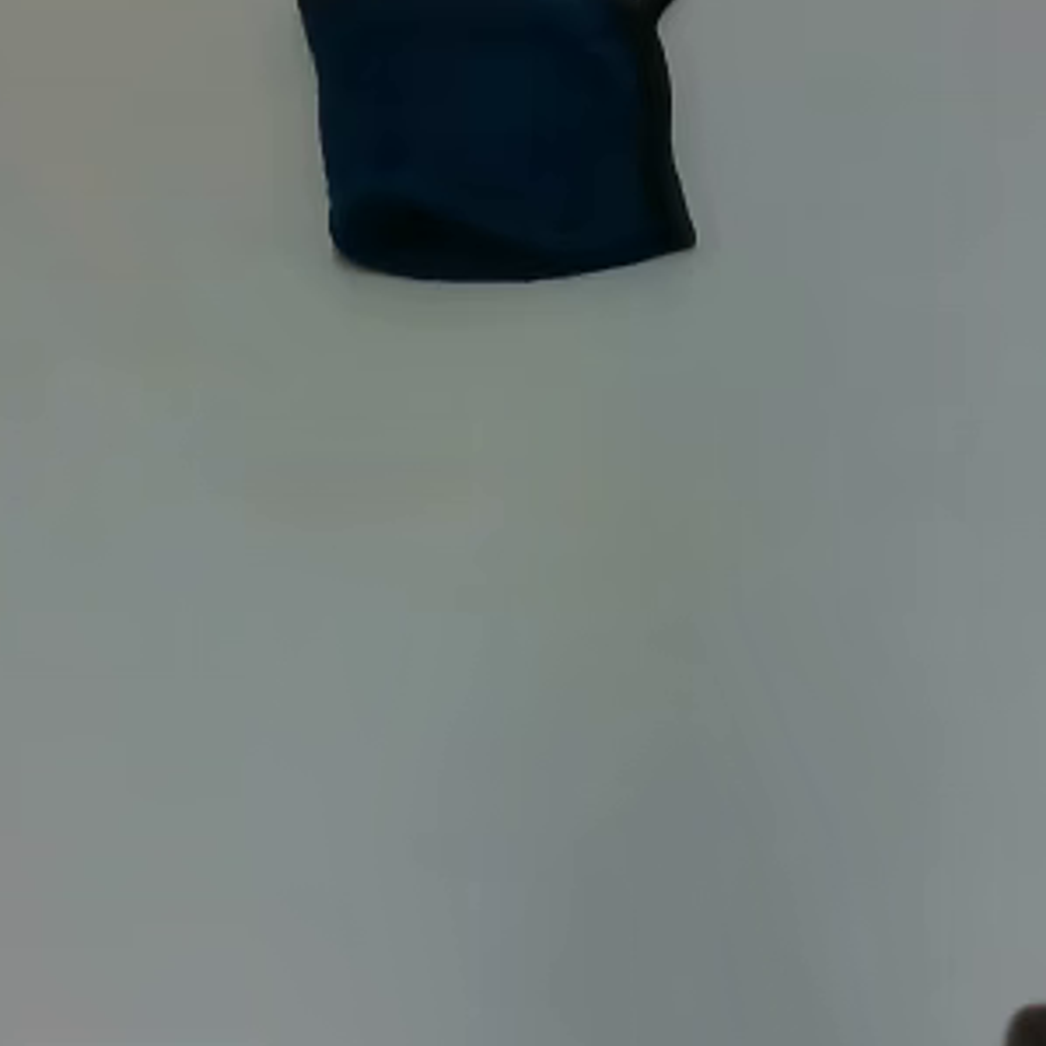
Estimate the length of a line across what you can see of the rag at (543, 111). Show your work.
Real span ≈ 10.6 cm
Edges: (321, 135), (669, 98)
Span in pixels = √((669 - 321)² + (135 - 98)²) = 350 px
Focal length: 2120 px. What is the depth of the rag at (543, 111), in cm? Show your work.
Distance from the camera = focal length × real span / span in pixels = 2120 × 10.6 / 350 = 64.2 cm
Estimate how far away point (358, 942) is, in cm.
50.2
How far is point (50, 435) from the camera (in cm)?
58.2
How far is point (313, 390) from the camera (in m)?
0.59
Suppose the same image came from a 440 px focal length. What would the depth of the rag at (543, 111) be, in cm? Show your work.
Distance from the camera = focal length × real span / span in pixels = 440 × 10.6 / 350 = 13.3 cm
